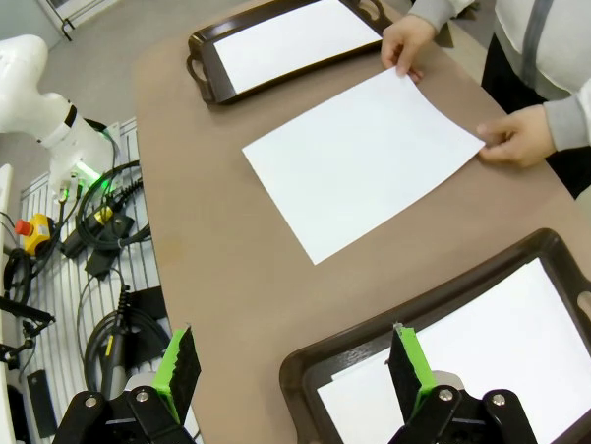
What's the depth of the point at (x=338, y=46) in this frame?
That's 62 cm.
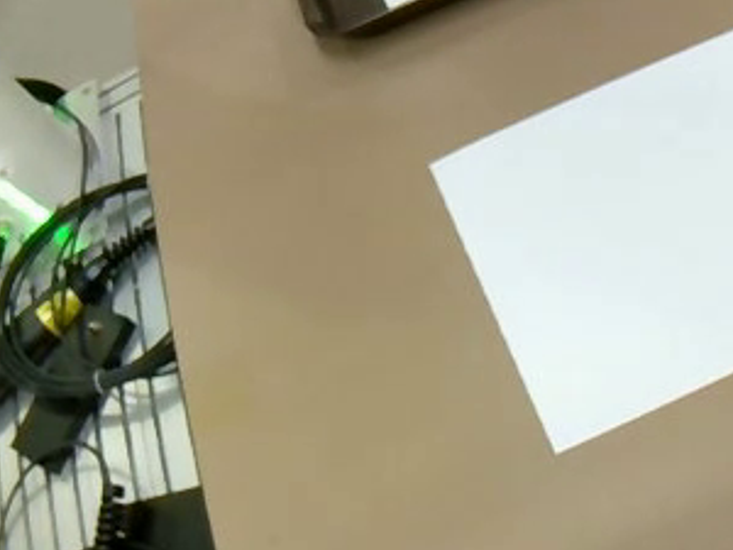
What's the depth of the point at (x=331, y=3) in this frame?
That's 66 cm.
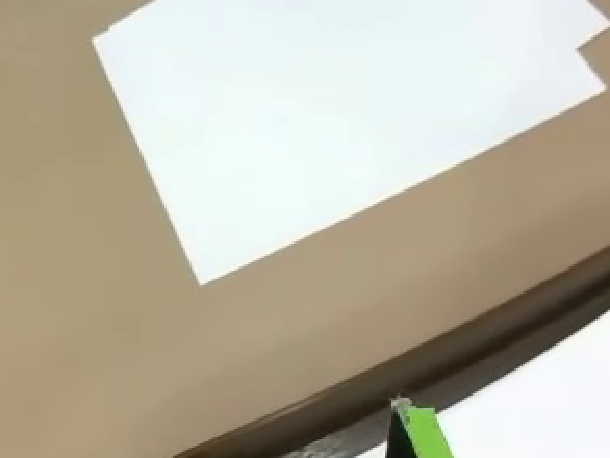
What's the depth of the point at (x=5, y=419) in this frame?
That's 41 cm.
